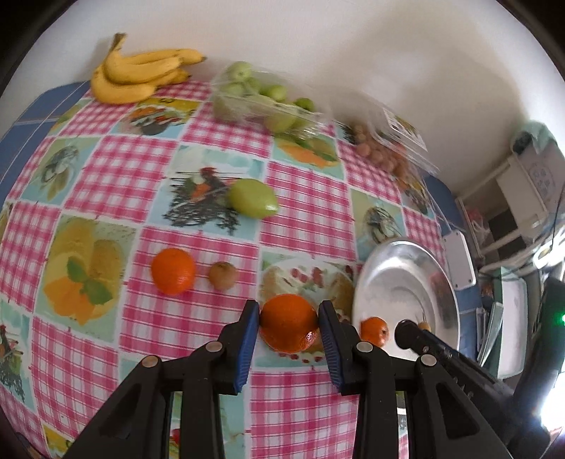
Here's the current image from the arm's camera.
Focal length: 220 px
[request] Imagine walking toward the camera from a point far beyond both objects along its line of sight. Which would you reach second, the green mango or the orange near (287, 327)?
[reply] the orange
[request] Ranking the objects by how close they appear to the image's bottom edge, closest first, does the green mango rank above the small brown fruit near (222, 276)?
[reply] no
